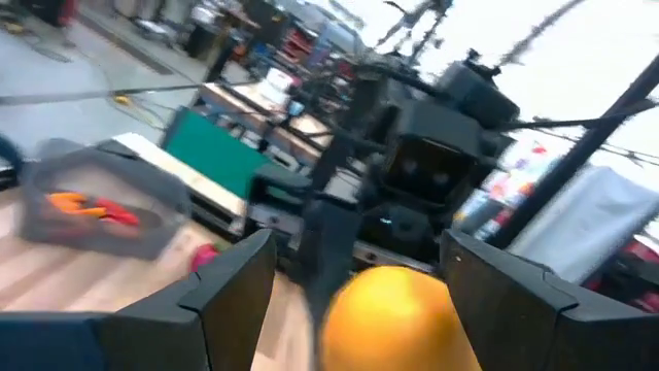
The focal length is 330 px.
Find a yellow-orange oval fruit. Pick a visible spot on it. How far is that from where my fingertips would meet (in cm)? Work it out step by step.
Where the fingertips would meet: pixel (362, 246), depth ≈ 11.0 cm
Yellow-orange oval fruit: pixel (392, 328), depth ≈ 9.3 cm
Ahead = object depth − fingertip depth = 9.3 − 11.0 = -1.7 cm
Right of the fingertips ≈ 0.7 cm
Down from the fingertips ≈ 2.0 cm
Distance = √(ahead² + right² + down²) = √((-1.7)² + 0.7² + 2.0²) = 2.7 cm
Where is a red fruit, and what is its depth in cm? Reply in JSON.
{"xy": [207, 248], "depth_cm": 50.9}
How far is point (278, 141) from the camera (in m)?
1.630
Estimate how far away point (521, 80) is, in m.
3.685
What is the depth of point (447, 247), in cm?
10.1
